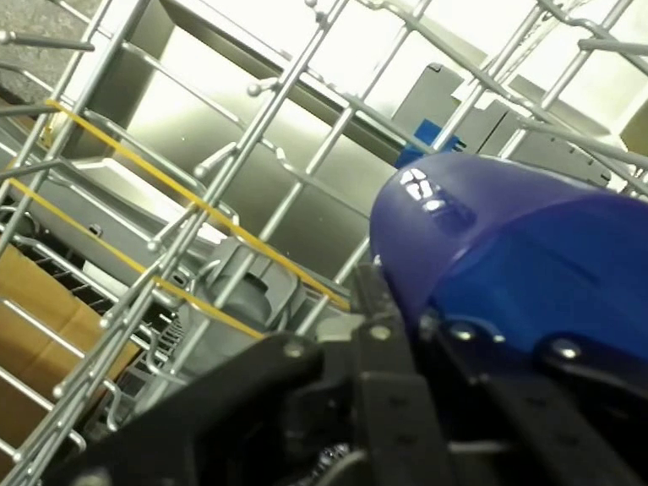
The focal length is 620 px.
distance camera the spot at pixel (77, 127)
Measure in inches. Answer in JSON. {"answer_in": 12.2}
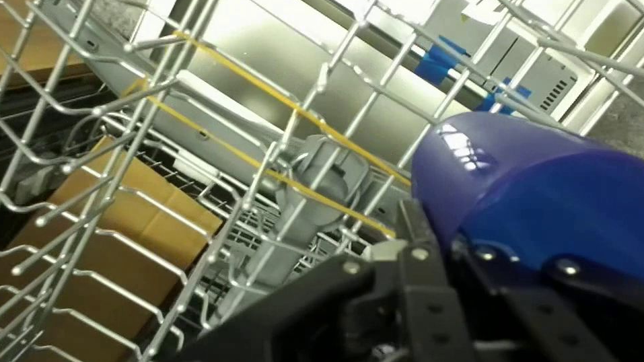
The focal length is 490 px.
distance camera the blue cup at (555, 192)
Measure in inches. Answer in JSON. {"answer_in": 5.0}
